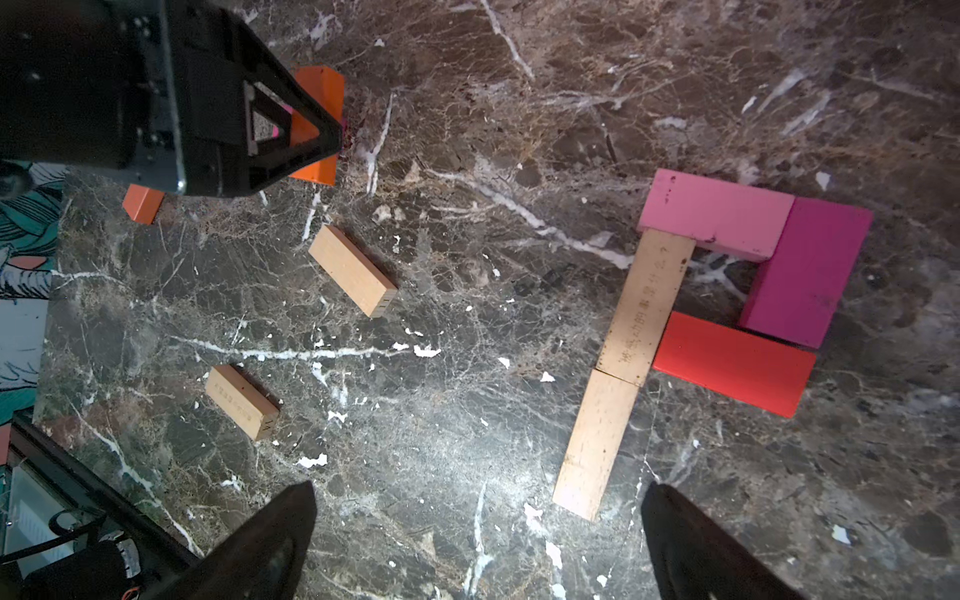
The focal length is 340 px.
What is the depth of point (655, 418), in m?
0.187
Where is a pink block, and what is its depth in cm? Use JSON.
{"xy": [714, 213], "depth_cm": 16.6}
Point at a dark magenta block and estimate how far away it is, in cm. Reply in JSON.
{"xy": [807, 270], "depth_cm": 15.2}
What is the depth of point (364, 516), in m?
0.256
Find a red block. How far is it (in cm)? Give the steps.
Location: (732, 363)
Edges: (722, 394), (744, 332)
Size in pixels = √((744 − 722)² + (394 − 332)²) = 66 px
Real size ≈ 3.0 cm
Depth = focal length × real size ÷ size in pixels = 340 × 3.0 ÷ 66 = 15.5 cm
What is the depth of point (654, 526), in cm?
8.9
